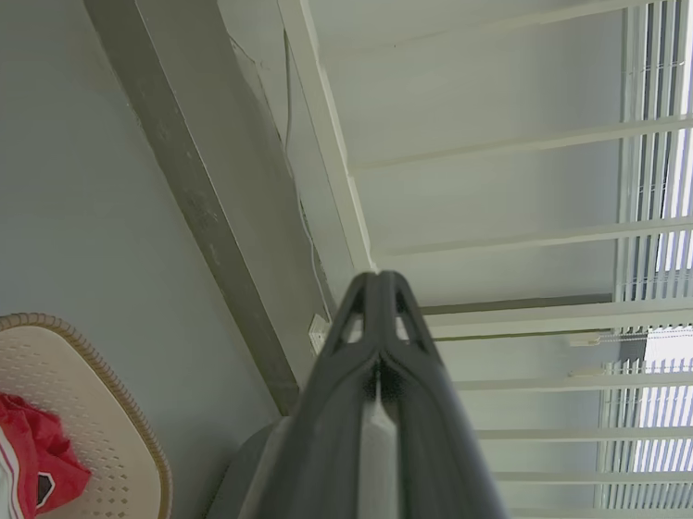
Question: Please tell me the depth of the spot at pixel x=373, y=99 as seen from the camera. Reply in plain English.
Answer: The spot at pixel x=373, y=99 sits about 96.9 cm away.

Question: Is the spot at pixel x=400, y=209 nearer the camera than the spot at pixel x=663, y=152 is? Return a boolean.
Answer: false

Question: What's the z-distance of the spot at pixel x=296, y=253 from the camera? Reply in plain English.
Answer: Somewhere near 101.2 cm.

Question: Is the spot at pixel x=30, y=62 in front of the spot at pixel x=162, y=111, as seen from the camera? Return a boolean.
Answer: true

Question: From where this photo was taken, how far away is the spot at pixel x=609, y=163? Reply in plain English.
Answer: Roughly 92.3 cm from the viewpoint.

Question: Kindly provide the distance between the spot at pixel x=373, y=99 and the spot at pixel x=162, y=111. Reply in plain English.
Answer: Just about 46.5 cm.

